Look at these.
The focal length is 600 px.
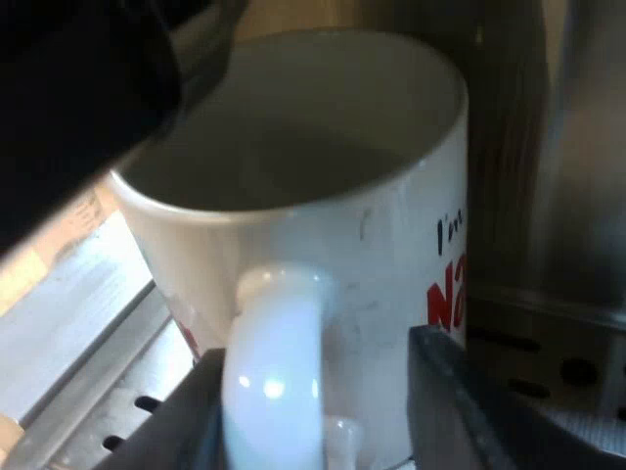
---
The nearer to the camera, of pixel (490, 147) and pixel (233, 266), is pixel (233, 266).
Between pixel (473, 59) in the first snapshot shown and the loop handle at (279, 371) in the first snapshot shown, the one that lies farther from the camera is pixel (473, 59) in the first snapshot shown.
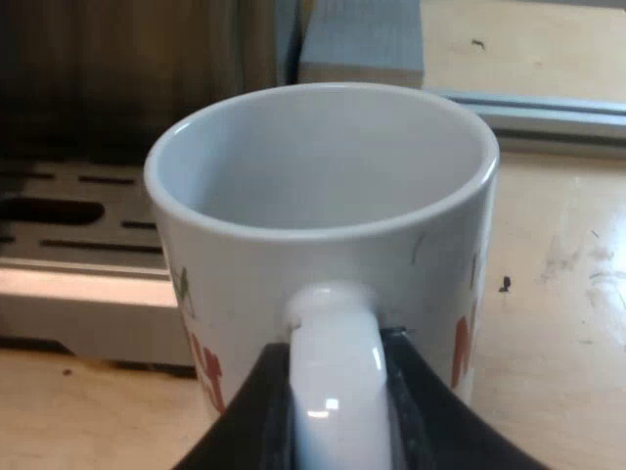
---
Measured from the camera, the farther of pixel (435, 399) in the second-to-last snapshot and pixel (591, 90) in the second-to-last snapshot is pixel (591, 90) in the second-to-last snapshot.
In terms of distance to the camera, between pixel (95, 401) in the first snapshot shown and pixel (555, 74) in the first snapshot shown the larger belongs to pixel (95, 401) in the first snapshot shown.
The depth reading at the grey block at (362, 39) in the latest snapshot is 39 centimeters.
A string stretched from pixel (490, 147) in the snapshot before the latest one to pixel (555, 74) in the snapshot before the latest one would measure 3 centimeters.
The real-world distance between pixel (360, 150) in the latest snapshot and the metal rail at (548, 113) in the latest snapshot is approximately 30 centimeters.
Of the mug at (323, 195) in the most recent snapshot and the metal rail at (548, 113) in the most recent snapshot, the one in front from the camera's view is the mug.
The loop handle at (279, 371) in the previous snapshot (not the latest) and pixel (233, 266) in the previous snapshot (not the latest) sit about 2 centimeters from each other.
